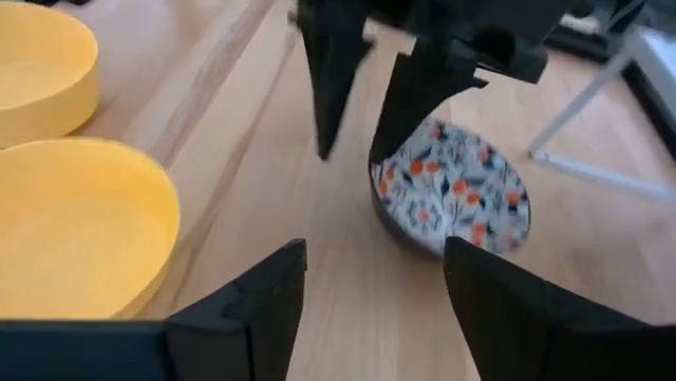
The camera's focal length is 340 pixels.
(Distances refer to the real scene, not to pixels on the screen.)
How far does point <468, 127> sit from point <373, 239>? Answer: Roughly 191 mm
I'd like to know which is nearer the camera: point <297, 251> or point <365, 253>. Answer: Point <297, 251>
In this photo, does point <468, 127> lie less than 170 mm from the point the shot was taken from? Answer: No
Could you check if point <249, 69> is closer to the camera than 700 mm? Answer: Yes
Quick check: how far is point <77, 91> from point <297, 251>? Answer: Roughly 233 mm
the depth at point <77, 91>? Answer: Roughly 231 mm
